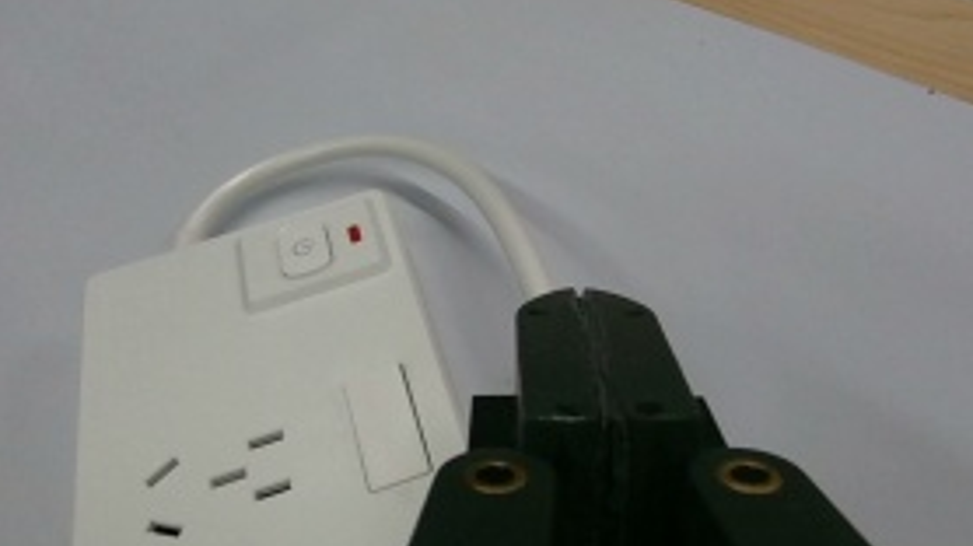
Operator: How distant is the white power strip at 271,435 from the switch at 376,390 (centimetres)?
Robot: 2.5 centimetres
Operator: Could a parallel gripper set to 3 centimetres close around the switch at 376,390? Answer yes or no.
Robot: Yes
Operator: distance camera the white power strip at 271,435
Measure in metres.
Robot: 0.168 metres
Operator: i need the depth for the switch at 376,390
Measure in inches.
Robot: 6.7 inches
